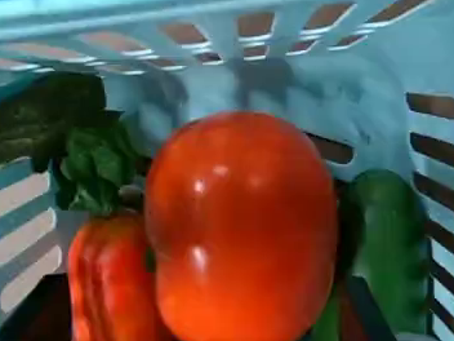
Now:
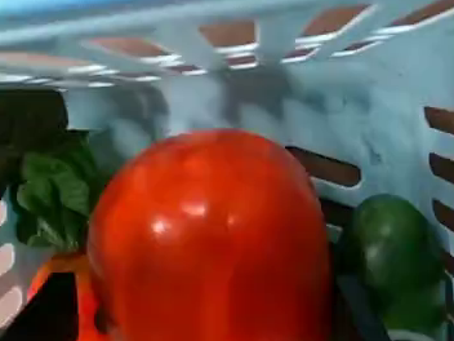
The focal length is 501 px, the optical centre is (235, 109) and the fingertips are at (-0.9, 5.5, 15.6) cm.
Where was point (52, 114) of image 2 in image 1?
[93, 96]
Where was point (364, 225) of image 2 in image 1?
[359, 193]
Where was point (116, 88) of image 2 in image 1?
[145, 76]
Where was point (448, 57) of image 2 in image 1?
[419, 49]
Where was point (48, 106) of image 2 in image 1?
[91, 90]
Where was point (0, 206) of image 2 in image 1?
[45, 175]
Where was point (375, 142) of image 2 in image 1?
[365, 125]
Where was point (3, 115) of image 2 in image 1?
[54, 96]
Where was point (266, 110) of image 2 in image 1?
[272, 97]
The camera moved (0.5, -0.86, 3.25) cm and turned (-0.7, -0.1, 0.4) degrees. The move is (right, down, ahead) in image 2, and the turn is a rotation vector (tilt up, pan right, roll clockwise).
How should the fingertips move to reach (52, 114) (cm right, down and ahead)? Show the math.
Same point in image 1: (93, 96)
Lens distortion: small
Corrected for the turn = (93, 96) rotated by (0.7, 0.1, -0.4) degrees = (94, 91)
Disparity in x = 94 − 52 = 42 px
Pixels from centre = 94 − 235 = -141 px
Depth = (focal length × move right − pixels from centre × move ahead) / disparity = (501 × 0.5 − (-141) × 3.25) / 42 = (250.5 − (-458.25)) / 42 = 708.75 / 42 = 16.9 cm
Right of the camera = (x − centre x) × depth / focal length = (52 − 235) × 16.9 / 501 = -6.2 cm
Down from the camera = (y − centre y) × depth / focal length = (114 − 109) × 16.9 / 501 = 0.2 cm
Offset = (right, down, depth) − fingertips = (-6.2, 0.2, 16.9) − (-0.9, 5.5, 15.6) = (-5.3, -5.3, 1.3) cm
Between the fingers? no
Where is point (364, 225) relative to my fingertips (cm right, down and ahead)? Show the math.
Same point in image 1: (359, 193)
Lens distortion: small
Corrected for the turn = (359, 193) rotated by (0.7, 0.1, -0.4) degrees = (360, 186)
Disparity in y = 186 − 225 = -39 px
Pixels from centre = 186 − 109 = 77 px
Depth = (focal length × move down − pixels from centre × move ahead) / disparity = (501 × (-0.86) − 77 × 3.25) / (-39) = (-430.86 − 250.25) / (-39) = -681.11 / (-39) = 17.5 cm
Right of the camera = (x − centre x) × depth / focal length = (364 − 235) × 17.5 / 501 = 4.5 cm
Down from the camera = (y − centre y) × depth / focal length = (225 − 109) × 17.5 / 501 = 4.1 cm
Offset = (right, down, depth) − fingertips = (4.5, 4.1, 17.5) − (-0.9, 5.5, 15.6) = (5.4, -1.4, 1.9) cm
Between the fingers? no
